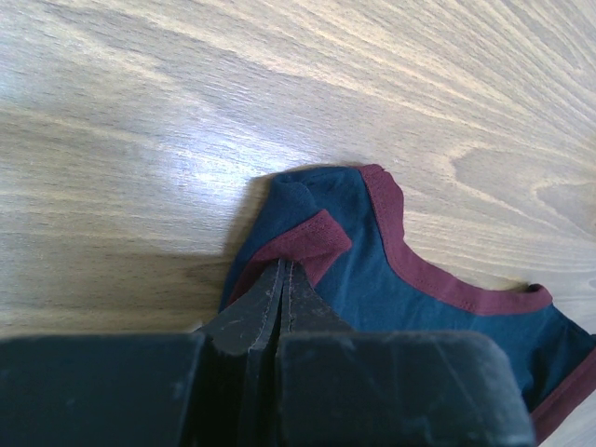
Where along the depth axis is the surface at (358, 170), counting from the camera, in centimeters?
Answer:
roughly 16.3 cm
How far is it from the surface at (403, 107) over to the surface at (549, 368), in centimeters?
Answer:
roughly 25.5 cm
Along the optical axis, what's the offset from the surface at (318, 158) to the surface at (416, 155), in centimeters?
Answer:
roughly 3.3 cm
